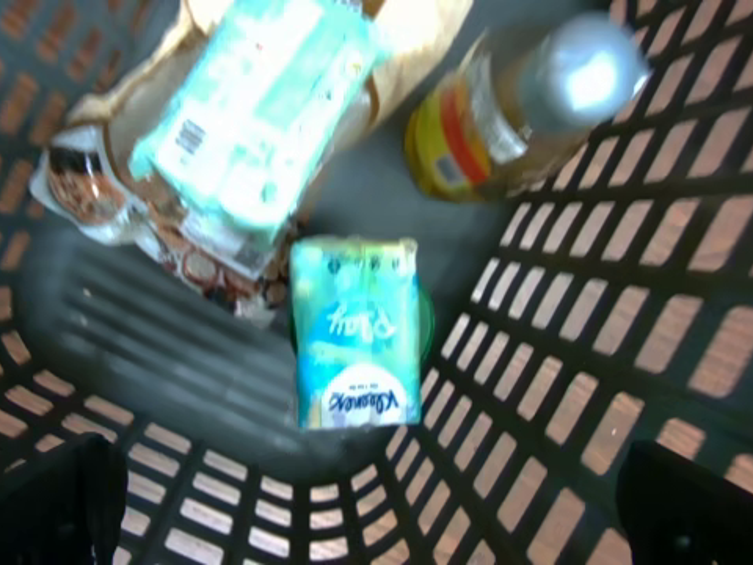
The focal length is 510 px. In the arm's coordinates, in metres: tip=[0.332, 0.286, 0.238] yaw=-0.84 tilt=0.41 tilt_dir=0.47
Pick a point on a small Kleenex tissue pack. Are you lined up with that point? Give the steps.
Small Kleenex tissue pack: at (353, 281)
Spot straight below the gripper: (327, 353)
Offset right in the picture ≈ 0.009 m
Offset up in the picture ≈ 0.028 m
Picture right, in the arm's axes = (cos(yaw), sin(yaw)) = (cos(-0.84), sin(-0.84)) = (0.667, -0.745)
Picture up, in the arm's axes = (-sin(yaw), cos(yaw)) = (0.745, 0.667)
Move = offset right · picture right + offset up · picture up = 0.009 · (0.667, -0.745) + 0.028 · (0.745, 0.667) = (0.027, 0.012) m
Target = tip + move = (0.332, 0.286) + (0.027, 0.012) = (0.359, 0.298) m
Length of the move = √(0.027² + 0.012²) = 0.030 m
Lined up (within 0.02 m)? 0.030 ≥ 0.02, so no
